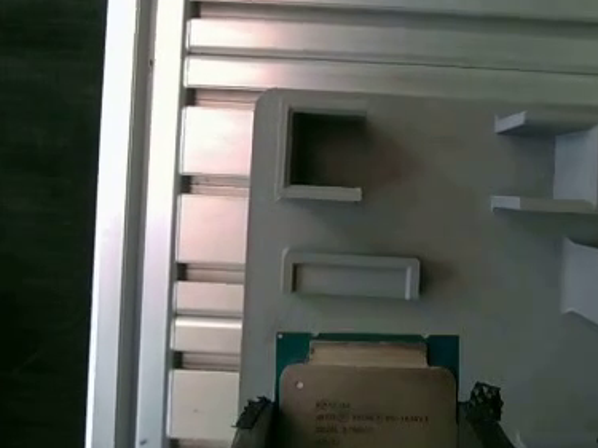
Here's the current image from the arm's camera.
### How far is the grey tray at [487, 273] from where the picture was taken in centimetres? Round it.
28 cm

### So how far away from us is the cpu at [367, 431] in this picture in centimetres? Round it.
16 cm

### ok so pixel [302, 142] and pixel [302, 343], which one is further away from the camera in this shot
pixel [302, 142]

### Which has the larger distance to the camera, pixel [396, 444] or pixel [471, 118]?
pixel [471, 118]

### How far does the camera sit from pixel [133, 399] in centimetres? Round it.
30 cm

### Find the depth of pixel [499, 80]. [centimetres] Round it.
28 cm

